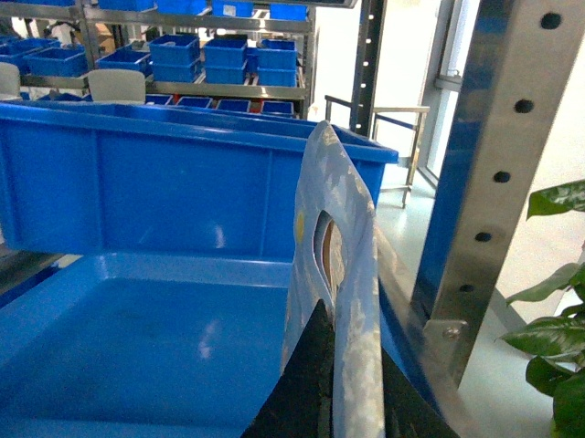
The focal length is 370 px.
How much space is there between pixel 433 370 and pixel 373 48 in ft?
2.34

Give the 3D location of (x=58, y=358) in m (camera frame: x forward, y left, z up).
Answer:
(0.292, 0.195, -0.104)

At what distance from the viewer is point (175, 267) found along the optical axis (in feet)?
1.34

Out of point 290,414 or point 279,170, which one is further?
point 279,170

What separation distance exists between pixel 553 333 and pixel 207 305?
0.90m

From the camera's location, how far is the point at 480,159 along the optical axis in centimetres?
23.6

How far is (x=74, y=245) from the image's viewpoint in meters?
0.41

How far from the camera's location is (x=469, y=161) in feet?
0.80

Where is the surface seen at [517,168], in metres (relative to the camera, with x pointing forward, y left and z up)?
(0.237, -0.139, 0.039)

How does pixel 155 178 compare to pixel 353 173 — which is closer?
pixel 353 173

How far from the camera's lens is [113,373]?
281mm

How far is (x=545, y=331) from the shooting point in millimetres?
904

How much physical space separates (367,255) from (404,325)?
28.6 cm

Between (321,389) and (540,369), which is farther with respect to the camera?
(540,369)

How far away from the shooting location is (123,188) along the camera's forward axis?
15.27 inches

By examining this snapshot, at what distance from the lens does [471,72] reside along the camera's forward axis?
0.24m

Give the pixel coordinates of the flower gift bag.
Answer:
(344, 237)

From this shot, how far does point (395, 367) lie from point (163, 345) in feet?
0.94

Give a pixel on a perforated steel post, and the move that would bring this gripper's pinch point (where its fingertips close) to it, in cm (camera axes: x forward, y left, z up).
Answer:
(494, 182), offset (14.0, -11.7, 5.3)
